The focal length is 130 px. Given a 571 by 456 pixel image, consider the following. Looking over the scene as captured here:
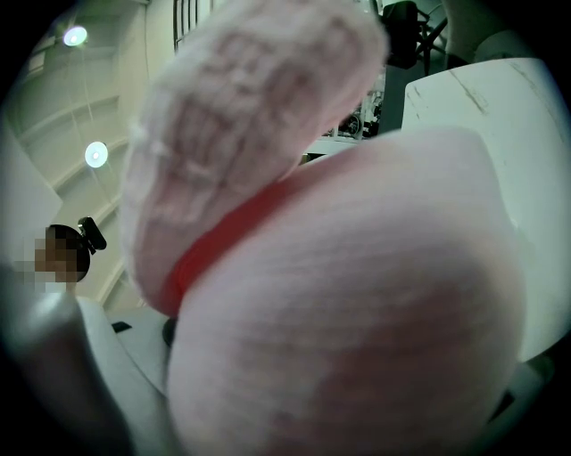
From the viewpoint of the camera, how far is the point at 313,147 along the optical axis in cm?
218.2
